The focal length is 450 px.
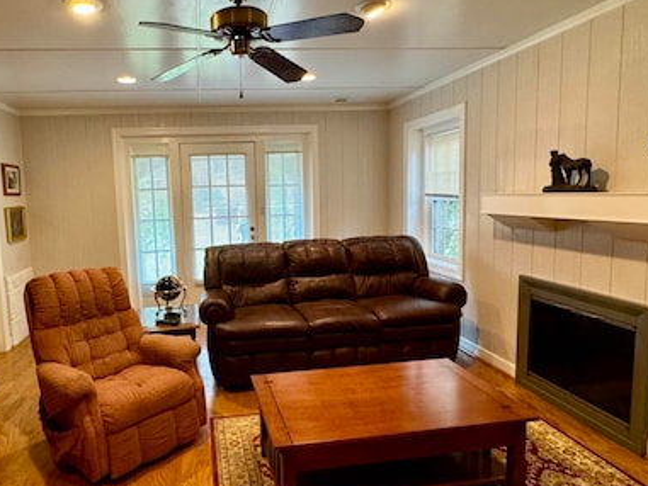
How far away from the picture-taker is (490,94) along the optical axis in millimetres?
3737

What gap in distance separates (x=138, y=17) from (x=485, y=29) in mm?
2137

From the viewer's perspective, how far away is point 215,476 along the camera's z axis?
2.23 metres

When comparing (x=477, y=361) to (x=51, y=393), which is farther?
(x=477, y=361)

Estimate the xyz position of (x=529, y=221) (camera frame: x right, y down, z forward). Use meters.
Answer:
(1.35, -0.15, 3.36)

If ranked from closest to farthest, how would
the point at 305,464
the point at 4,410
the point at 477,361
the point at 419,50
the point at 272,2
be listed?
the point at 305,464
the point at 272,2
the point at 4,410
the point at 419,50
the point at 477,361

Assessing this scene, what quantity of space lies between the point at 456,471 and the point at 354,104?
3990mm

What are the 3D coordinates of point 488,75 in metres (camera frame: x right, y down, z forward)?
(1.23, -1.30, 3.74)

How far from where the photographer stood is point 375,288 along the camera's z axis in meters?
4.08

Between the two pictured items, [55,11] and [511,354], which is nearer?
[55,11]

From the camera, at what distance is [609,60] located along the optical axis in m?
2.77

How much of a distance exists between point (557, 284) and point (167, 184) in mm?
3808

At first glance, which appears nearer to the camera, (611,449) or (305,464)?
(305,464)

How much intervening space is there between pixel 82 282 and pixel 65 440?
0.89 metres

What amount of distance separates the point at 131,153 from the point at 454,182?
11.1 feet

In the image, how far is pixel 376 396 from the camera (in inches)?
88.2

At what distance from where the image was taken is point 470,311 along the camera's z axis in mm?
4215

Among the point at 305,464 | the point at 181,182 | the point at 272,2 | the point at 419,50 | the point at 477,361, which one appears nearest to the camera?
the point at 305,464

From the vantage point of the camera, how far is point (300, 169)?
5.35 m

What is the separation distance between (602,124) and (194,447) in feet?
9.67

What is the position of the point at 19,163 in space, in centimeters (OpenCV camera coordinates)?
(-324, -84, 429)

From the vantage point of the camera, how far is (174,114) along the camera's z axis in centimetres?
475

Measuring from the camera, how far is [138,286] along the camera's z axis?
4960 mm
